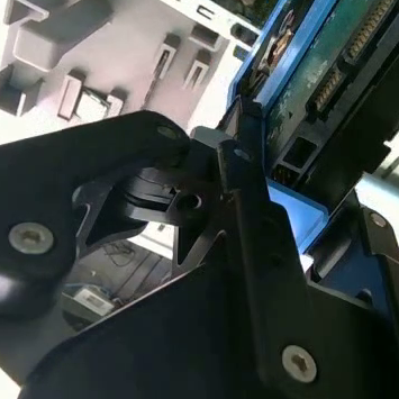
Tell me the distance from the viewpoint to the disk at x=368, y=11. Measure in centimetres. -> 10.6 centimetres.
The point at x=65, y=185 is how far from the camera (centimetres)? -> Looks like 8.4 centimetres.
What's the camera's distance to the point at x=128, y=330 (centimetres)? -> Roughly 6.8 centimetres from the viewpoint.
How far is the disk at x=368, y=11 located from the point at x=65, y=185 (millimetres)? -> roughly 83 millimetres
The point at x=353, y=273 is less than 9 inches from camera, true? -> Yep.
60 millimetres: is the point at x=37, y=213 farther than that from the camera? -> Yep.
